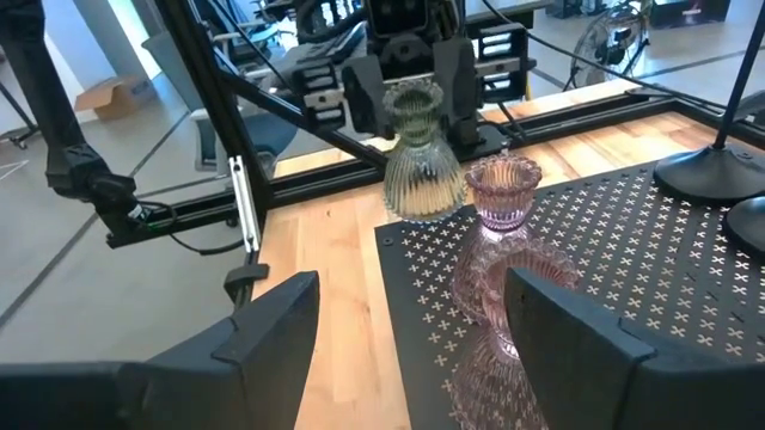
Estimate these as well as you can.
Question: Would the gripper have to move left or right to meet the holder at pixel (x=421, y=155)?
Answer: right

Question: My hand camera: how far up or down to the holder at pixel (x=421, y=155) from my aim?
Answer: up: 0.2cm

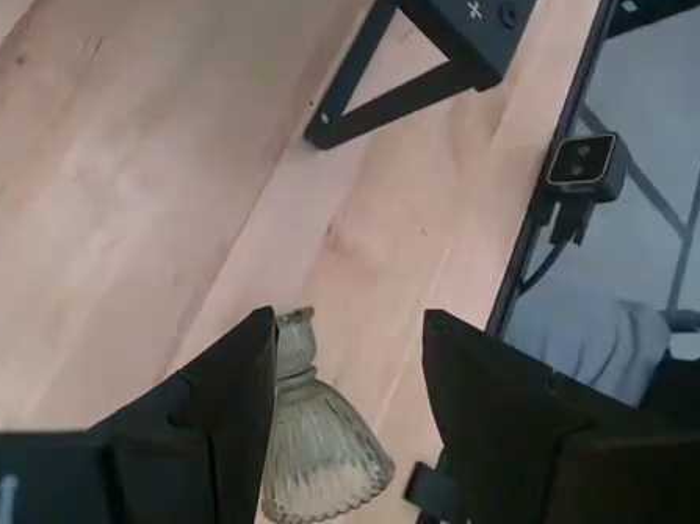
Question: My hand camera: how far up or down to the olive-green holder at pixel (x=315, y=449) from my aim?
Answer: down: 12.1cm

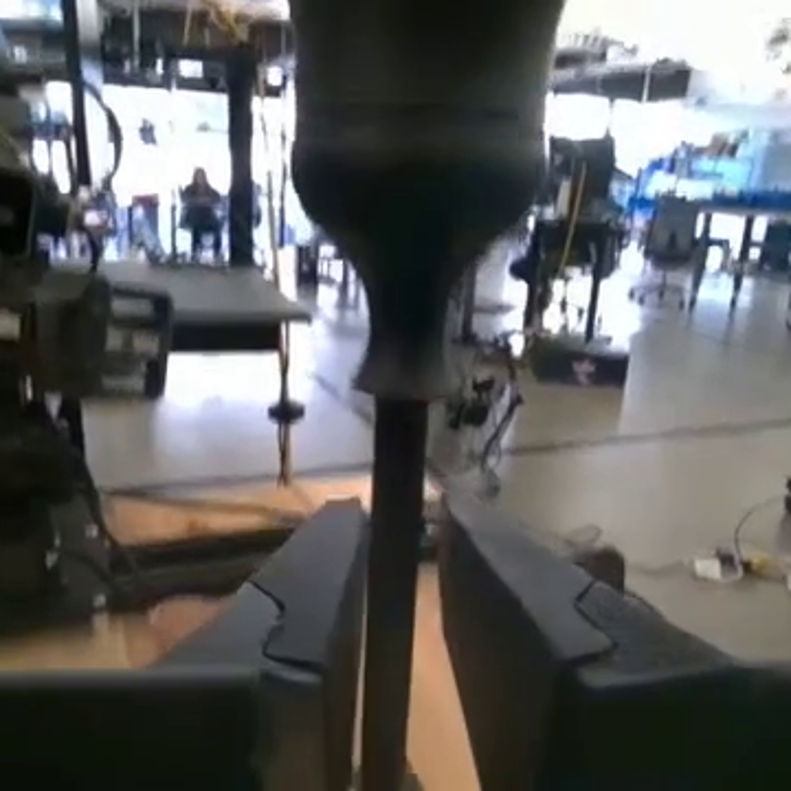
Question: My hand camera: how far up or down to the black candle stick holder at pixel (x=414, y=262) from my aim?
Answer: up: 4.1cm

